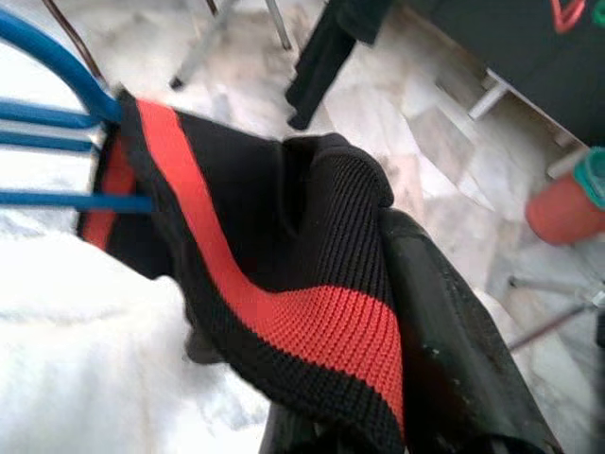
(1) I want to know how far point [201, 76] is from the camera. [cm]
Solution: Its depth is about 105.6cm.
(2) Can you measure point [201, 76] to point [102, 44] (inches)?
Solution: About 10.1in.
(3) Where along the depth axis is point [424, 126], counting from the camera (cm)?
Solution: 130.8cm.
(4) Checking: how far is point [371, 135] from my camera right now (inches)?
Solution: The camera is 47.1in from point [371, 135].
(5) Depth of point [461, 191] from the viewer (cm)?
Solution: 122.1cm from the camera.
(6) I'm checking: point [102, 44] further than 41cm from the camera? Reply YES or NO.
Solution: YES.
